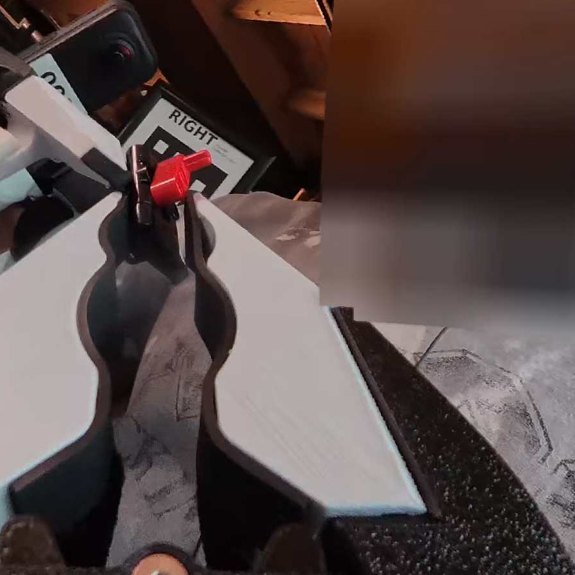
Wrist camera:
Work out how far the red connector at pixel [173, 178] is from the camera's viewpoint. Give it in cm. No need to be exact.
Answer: approx. 14 cm
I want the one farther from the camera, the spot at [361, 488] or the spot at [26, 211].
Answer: the spot at [26, 211]
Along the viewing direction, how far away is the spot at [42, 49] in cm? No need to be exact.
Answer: approx. 24 cm
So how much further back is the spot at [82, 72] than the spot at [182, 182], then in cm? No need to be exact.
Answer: approx. 11 cm
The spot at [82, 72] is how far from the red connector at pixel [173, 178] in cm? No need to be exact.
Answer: approx. 16 cm
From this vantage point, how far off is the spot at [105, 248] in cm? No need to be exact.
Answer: approx. 10 cm
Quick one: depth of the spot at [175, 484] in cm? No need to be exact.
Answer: approx. 28 cm
